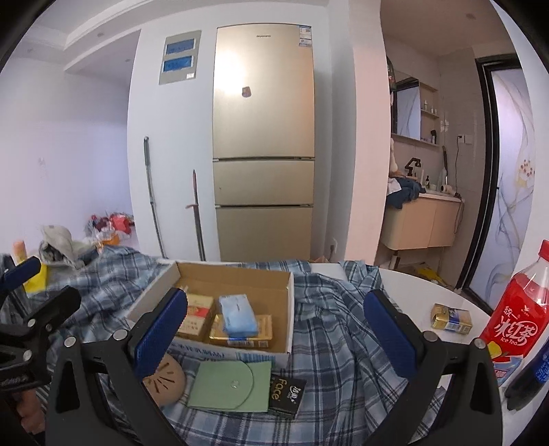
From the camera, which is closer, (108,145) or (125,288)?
(125,288)

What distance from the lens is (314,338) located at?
0.276 m

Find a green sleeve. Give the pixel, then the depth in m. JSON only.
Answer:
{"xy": [233, 384], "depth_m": 0.184}

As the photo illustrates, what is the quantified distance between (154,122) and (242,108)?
94.6 centimetres

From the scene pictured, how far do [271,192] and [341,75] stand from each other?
984 mm

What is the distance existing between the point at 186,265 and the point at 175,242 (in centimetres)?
147.8

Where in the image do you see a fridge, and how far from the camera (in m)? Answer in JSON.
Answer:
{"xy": [262, 164], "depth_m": 1.021}

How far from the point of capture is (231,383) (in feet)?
0.604

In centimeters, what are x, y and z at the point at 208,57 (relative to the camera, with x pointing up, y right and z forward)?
(133.6, -51.0, 118.0)

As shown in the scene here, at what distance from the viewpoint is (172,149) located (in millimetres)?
1435

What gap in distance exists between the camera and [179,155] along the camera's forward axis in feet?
4.772

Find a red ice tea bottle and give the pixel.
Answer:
(517,319)

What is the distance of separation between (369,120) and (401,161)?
2.308 ft

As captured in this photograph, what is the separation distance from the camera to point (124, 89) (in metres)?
2.205

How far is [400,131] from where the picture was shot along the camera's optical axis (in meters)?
1.474

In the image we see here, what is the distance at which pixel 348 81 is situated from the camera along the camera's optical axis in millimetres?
1022

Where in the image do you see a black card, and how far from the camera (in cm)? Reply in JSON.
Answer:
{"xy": [286, 394], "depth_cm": 17.4}

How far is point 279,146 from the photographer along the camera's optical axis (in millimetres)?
993

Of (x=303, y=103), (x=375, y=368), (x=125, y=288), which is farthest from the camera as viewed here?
(x=303, y=103)

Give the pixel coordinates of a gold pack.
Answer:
[451, 317]

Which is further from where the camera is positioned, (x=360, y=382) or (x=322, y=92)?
(x=322, y=92)

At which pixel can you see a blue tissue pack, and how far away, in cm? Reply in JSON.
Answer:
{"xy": [238, 314], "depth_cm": 25.8}

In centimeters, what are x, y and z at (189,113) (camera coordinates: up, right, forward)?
(88.1, -64.3, 134.4)
